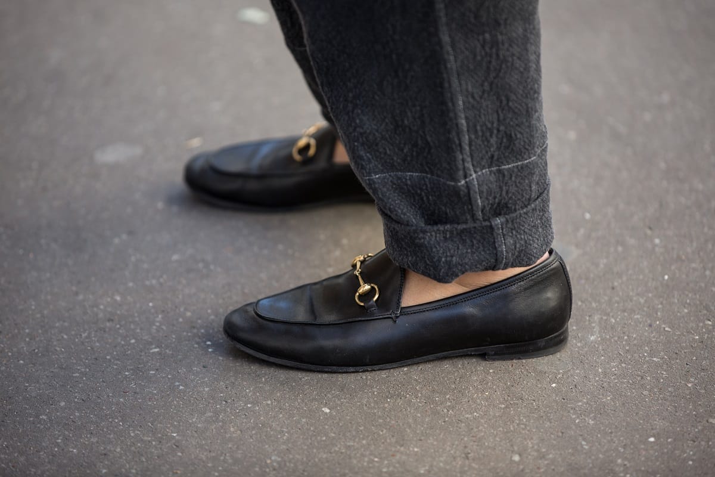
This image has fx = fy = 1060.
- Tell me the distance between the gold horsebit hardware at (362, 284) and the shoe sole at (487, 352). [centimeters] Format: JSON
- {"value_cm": 11.4}
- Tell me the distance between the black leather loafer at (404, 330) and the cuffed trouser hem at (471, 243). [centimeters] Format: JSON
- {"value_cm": 10.1}
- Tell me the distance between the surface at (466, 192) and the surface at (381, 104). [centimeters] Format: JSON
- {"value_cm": 8.6}
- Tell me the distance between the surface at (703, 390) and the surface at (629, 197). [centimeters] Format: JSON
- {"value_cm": 28.4}
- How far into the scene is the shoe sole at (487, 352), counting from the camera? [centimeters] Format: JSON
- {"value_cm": 84.3}
